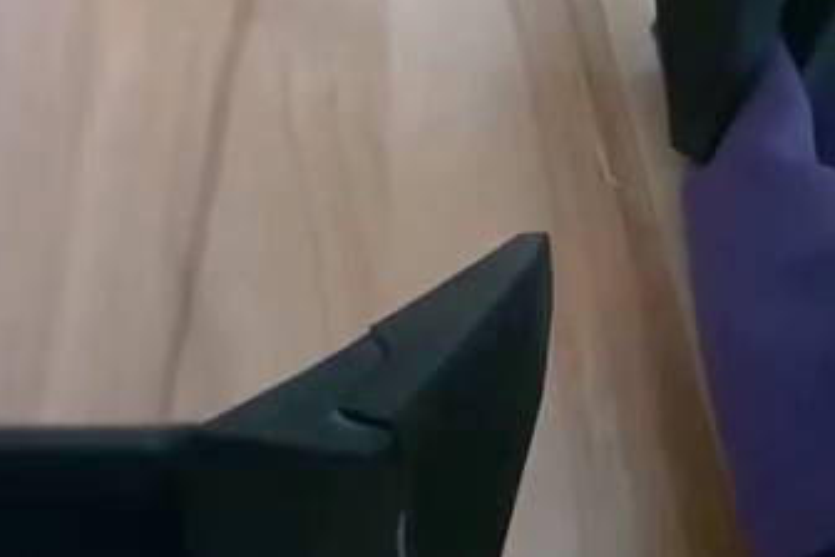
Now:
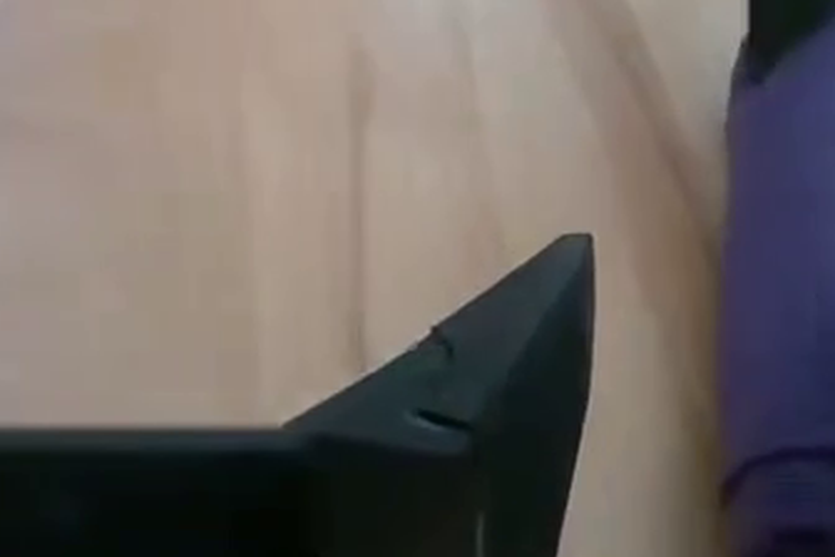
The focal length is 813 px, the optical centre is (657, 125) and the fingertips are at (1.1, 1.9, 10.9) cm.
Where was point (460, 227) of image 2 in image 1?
[340, 168]
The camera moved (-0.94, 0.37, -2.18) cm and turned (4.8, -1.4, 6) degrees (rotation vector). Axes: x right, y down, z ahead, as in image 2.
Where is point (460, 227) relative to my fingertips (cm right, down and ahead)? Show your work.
Match in image 1: (340, 168)
Lens distortion: small
With the camera's turn undone = (340, 168) rotated by (-4.8, 1.4, -6) degrees = (369, 268)
Shift in x = 369 - 460 = -91 px
Pixels from centre = 369 - 657 = -288 px
Depth = (focal length * move right - pixels from centre * move ahead) / shift = (813 * (-0.94) - (-288) * (-2.18)) / (-91) = (-764.22 - 627.84) / (-91) = -1392.06 / (-91) = 15.3 cm
Right of the camera = (x - centre x) * depth / focal length = (460 - 657) * 15.3 / 813 = -3.7 cm
Down from the camera = (y - centre y) * depth / focal length = (227 - 125) * 15.3 / 813 = 1.9 cm
From the fingertips = (right, down, depth) - fingertips = (-3.7, 1.9, 15.3) - (1.1, 1.9, 10.9) = (-4.8, 0.0, 4.4) cm
Would closing now pinch that exact spot? no
